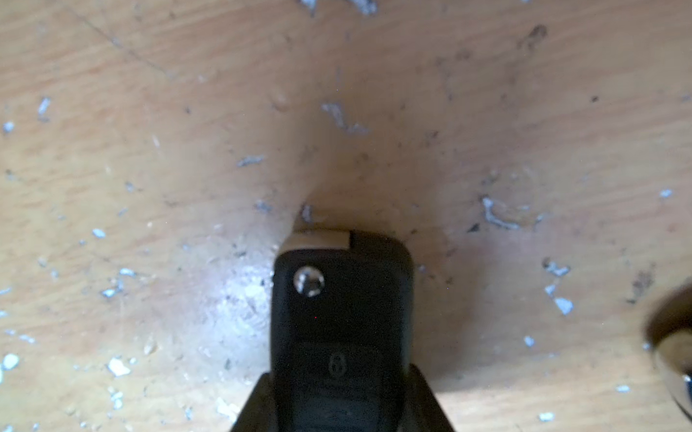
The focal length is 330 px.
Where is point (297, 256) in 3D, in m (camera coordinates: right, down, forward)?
(-0.011, 0.008, 0.072)

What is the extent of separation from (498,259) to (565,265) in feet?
0.053

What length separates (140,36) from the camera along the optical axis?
0.069m

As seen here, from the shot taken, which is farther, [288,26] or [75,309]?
[75,309]

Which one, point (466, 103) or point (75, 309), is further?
point (75, 309)

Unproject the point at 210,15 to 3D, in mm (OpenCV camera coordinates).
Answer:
(-29, -40, 67)

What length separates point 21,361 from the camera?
0.102m

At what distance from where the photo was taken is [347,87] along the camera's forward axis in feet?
0.235

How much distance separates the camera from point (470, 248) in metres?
0.084

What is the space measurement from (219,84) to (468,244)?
69 millimetres

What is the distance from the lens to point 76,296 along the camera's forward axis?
0.093 metres

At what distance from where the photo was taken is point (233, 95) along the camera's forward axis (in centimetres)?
7.2

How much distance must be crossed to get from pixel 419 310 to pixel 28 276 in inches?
4.43

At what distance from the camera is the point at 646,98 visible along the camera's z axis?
0.071 m

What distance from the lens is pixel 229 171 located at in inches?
3.09

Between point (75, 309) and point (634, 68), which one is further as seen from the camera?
point (75, 309)

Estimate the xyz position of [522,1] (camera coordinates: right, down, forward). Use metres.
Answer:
(0.035, -0.040, 0.066)

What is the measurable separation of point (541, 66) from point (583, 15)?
0.011 m

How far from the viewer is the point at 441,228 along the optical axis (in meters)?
0.082

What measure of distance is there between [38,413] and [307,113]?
0.442 ft
